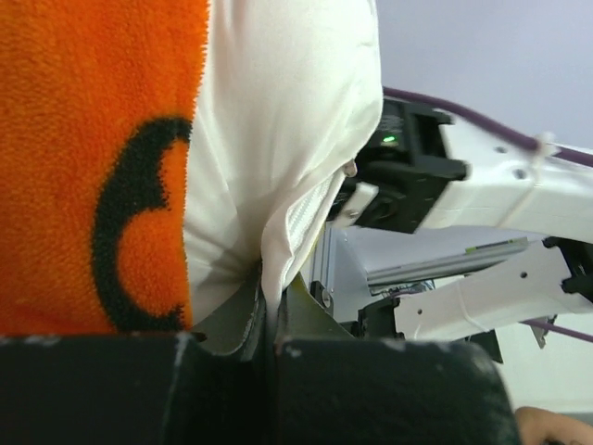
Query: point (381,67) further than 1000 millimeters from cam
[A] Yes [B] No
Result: B
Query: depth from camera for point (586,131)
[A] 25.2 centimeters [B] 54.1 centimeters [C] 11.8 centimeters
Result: B
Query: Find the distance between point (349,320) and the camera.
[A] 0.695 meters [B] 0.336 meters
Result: A
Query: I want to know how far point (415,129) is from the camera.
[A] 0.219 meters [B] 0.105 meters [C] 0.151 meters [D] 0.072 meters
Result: A
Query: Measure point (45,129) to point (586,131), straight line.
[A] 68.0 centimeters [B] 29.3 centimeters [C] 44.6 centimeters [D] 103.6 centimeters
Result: A
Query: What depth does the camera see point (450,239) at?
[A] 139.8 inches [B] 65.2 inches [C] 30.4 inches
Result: C
